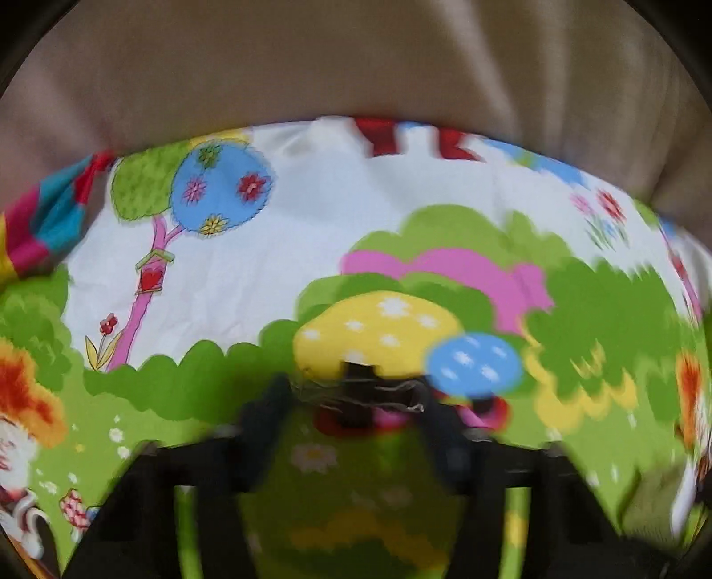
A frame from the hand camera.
Prompt: How do the point at column 547, row 145 and the point at column 205, row 364 compare, which is closer to the camera?
Response: The point at column 205, row 364

Prompt: Depth to the point at column 488, row 441, please.
Response: 7.2 cm

Prompt: Along the viewing direction, how far away is the point at column 493, row 409?
Response: 10.7 cm

Prompt: Which is more close to camera, the point at column 244, row 453 or the point at column 541, row 119?
Response: The point at column 244, row 453

Prompt: camera to the point at column 382, row 91 distance pls
Response: 15.9 cm

